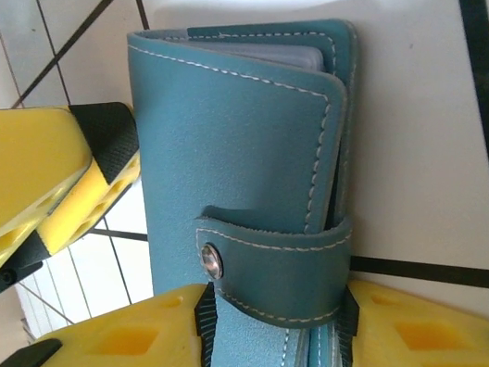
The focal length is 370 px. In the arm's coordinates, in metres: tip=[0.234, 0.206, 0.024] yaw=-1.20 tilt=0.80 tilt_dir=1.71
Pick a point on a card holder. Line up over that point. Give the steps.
Card holder: at (244, 134)
Where the gripper would land: (275, 301)
Error right in the image ~ -0.007 m
Error up in the image ~ 0.042 m
Image right, in the arm's axes = (cos(yaw), sin(yaw)) = (cos(-1.20), sin(-1.20)) = (0.362, -0.932)
Image up, in the arm's axes = (-sin(yaw), cos(yaw)) = (0.932, 0.362)
Move = error right * image right + error up * image up = -0.007 * (0.362, -0.932) + 0.042 * (0.932, 0.362) = (0.037, 0.022) m
New position = tip + move = (0.234, 0.206) + (0.037, 0.022) = (0.271, 0.228) m
Length of the move = sqrt(0.037**2 + 0.022**2) = 0.043 m
Lined up to begin with (within 0.02 m)? 0.043 >= 0.02, so no
